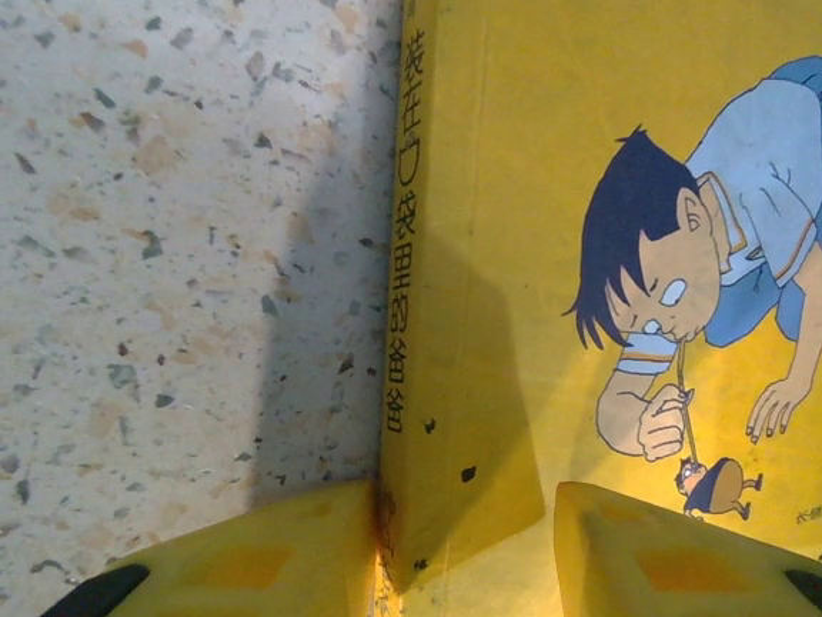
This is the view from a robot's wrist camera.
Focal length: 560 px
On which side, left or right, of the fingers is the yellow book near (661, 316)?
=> right
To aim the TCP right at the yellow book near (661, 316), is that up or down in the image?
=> up
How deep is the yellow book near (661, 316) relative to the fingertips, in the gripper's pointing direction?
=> ~2.1 cm
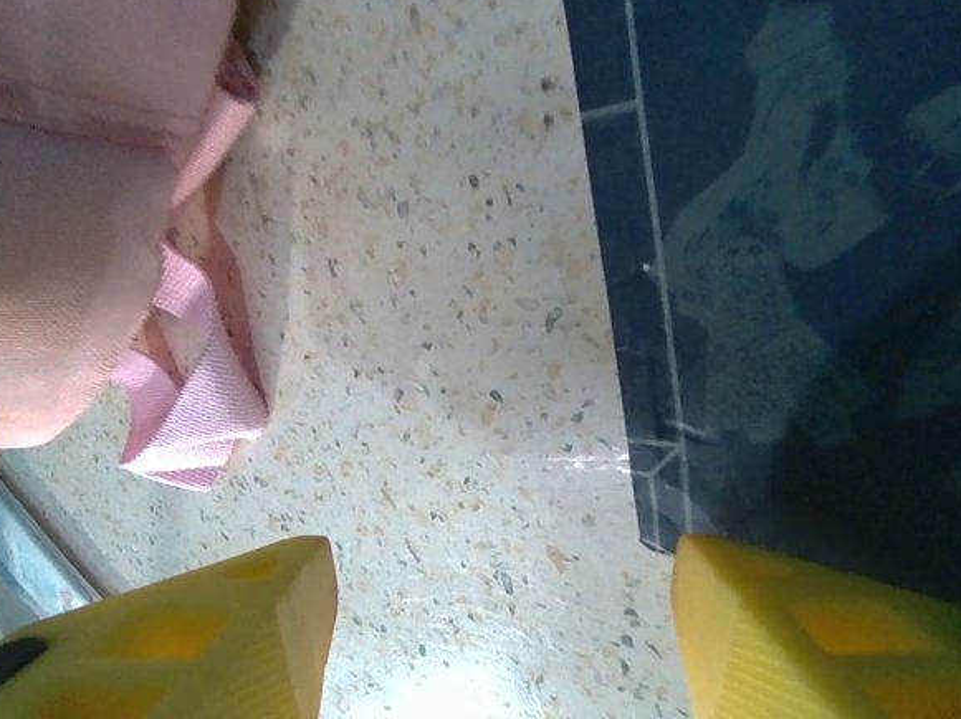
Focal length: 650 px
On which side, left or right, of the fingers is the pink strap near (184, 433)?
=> left
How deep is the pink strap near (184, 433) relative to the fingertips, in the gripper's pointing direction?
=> ~7.1 cm
